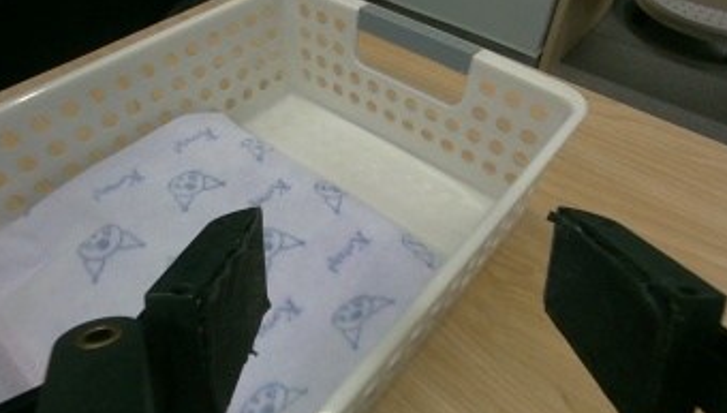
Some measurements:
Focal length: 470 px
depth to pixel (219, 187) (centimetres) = 25.6
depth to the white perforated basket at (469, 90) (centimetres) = 25.5
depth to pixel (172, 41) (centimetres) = 25.9
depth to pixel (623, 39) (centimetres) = 151.5
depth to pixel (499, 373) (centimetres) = 21.5
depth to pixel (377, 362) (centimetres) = 13.4
